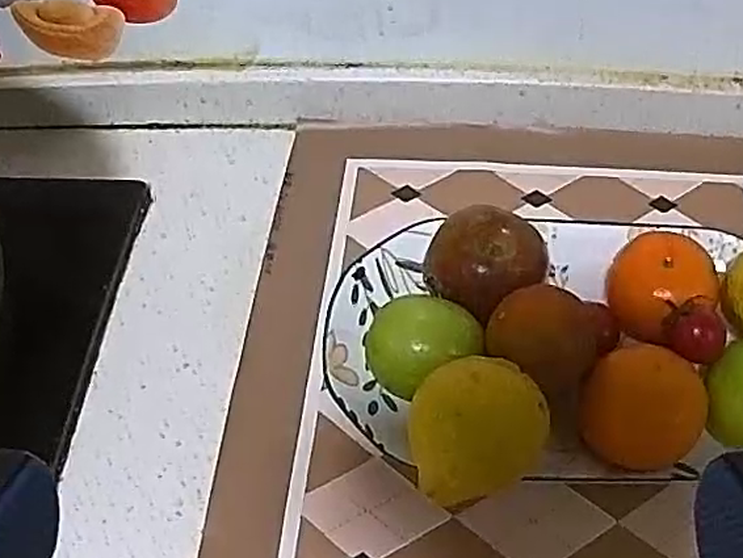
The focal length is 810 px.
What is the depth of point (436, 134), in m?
0.547
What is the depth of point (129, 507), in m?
0.396
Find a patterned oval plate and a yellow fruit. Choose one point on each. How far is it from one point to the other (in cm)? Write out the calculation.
Patterned oval plate: pixel (580, 247), depth ≈ 45.5 cm
Yellow fruit: pixel (479, 412), depth ≈ 33.2 cm
Difference across the image ≈ 10.0 cm
Depth difference = 45.5 - 33.2 = 12.3 cm
Distance = sqrt(difference across the image^2 + depth difference^2) = sqrt(10.0^2 + 12.3^2) = 15.9 cm
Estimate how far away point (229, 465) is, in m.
0.406
